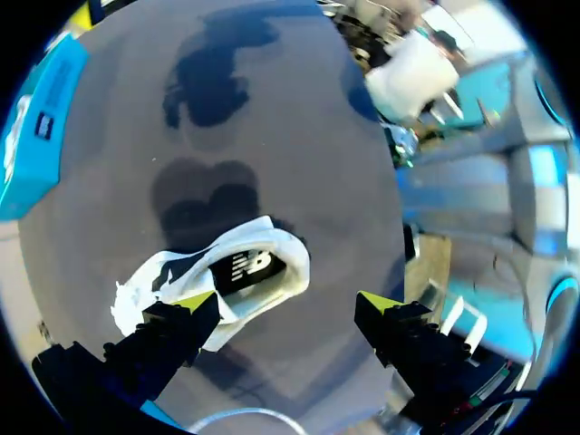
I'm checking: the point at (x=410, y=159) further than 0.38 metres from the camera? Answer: yep
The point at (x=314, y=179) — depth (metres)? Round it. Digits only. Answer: 0.28
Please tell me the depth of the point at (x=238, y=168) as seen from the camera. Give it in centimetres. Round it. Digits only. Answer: 25
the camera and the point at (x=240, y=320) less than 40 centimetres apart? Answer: yep
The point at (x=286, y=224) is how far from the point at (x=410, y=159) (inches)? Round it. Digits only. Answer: 28
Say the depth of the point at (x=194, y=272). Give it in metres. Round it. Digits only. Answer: 0.15
